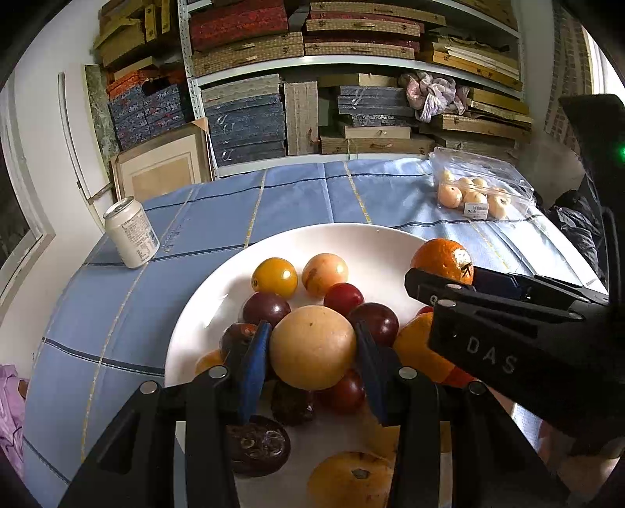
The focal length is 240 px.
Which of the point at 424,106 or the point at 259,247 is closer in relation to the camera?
the point at 259,247

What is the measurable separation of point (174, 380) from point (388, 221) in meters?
0.29

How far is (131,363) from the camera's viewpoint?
169 millimetres

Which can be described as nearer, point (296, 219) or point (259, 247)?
point (259, 247)

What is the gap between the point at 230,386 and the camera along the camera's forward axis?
7.1 centimetres

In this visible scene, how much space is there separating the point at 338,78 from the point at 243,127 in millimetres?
538

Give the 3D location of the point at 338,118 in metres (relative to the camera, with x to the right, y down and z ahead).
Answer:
(0.129, -0.756, 1.069)

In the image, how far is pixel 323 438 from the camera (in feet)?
0.40

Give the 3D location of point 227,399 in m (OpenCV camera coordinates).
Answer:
(-0.028, 0.043, 0.065)

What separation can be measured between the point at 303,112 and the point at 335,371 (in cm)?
120.9

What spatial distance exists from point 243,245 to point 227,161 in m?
1.06

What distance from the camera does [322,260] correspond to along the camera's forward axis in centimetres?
19.9

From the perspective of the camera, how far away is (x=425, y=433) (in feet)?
0.15

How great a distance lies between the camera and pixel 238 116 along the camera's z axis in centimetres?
97.5

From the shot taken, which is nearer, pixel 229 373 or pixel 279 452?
pixel 229 373

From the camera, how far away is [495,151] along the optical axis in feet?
3.18

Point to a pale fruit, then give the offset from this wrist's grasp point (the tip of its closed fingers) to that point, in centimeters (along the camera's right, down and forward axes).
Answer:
(312,347), offset (0.0, 0.0, -3.1)

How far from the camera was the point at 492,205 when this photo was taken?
0.28m
